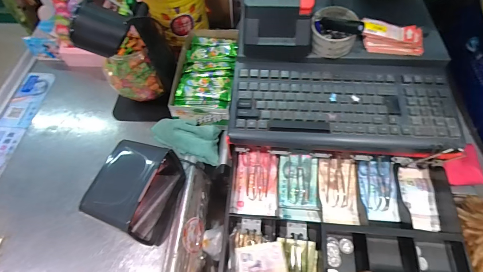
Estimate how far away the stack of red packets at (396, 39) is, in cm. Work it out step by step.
Endpoints: (361, 34), (423, 40)
Actual span ≈ 11.7 cm
Span in the image = √((423 − 361)² + (40 − 34)²) = 62 px
Focal length ≈ 280 px
Depth = focal length × actual span / span in the image = 280 × 11.7 / 62 = 52.8 cm
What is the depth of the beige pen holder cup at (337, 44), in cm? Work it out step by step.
Endpoints: (334, 5), (334, 59)
Actual span ≈ 10.0 cm
Span in the image = 59 − 5 = 54 px
Depth = focal length × actual span / span in the image = 280 × 10.0 / 54 = 51.9 cm
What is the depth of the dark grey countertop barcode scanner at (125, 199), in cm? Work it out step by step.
Endpoints: (166, 148), (123, 231)
Actual span ≈ 16.6 cm
Span in the image = √((166 − 123)² + (231 − 148)²) = 93 px
Depth = focal length × actual span / span in the image = 280 × 16.6 / 93 = 50.0 cm
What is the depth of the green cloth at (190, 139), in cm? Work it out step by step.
Endpoints: (151, 133), (218, 146)
Actual span ≈ 14.4 cm
Span in the image = √((218 − 151)² + (146 − 133)²) = 68 px
Depth = focal length × actual span / span in the image = 280 × 14.4 / 68 = 59.3 cm
